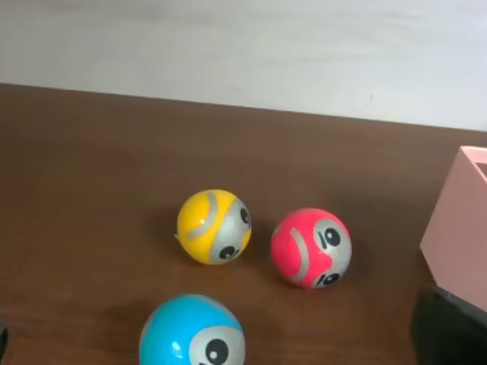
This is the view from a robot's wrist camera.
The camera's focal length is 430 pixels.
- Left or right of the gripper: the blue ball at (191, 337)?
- Should be left.
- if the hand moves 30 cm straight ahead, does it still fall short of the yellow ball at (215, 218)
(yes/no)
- No.
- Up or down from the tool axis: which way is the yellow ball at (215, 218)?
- It's down.
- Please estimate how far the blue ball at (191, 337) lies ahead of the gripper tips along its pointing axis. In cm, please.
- Approximately 8.7 cm.
